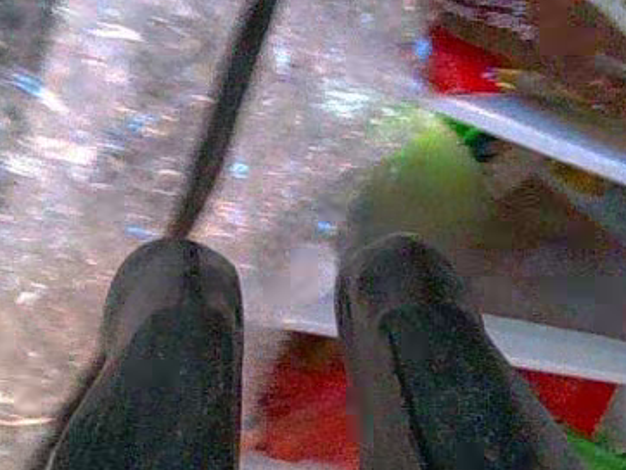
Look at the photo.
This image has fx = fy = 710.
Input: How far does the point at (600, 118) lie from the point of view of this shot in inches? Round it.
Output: Roughly 13 inches
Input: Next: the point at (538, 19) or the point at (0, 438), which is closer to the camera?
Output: The point at (0, 438)
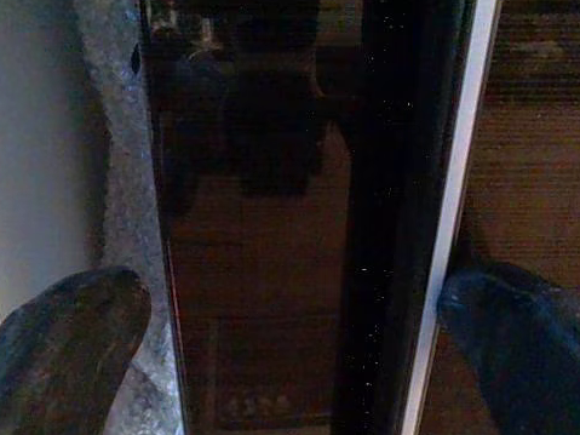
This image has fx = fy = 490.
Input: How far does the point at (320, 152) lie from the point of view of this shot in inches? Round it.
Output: Roughly 4 inches
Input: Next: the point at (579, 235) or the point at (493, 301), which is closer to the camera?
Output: The point at (493, 301)
